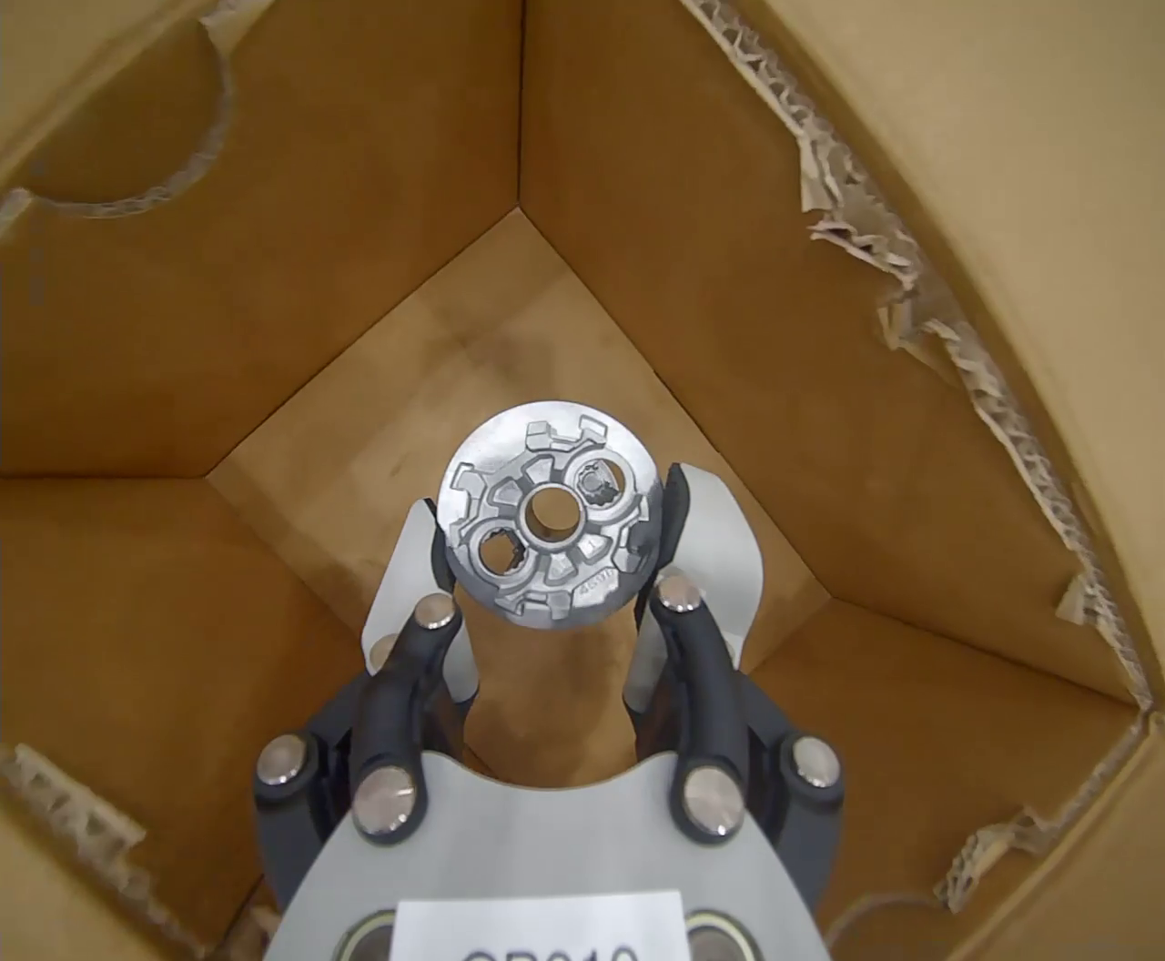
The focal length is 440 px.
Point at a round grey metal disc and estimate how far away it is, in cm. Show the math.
Pixel: (572, 579)
Edge pixels: (549, 401), (549, 627)
Size in pixels = 627 − 401 = 226 px
True size ≈ 5.7 cm
Depth = focal length × true size / size in pixels = 440 × 5.7 / 226 = 11.1 cm
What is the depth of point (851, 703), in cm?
20.1
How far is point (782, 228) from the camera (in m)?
0.11
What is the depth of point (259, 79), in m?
0.09
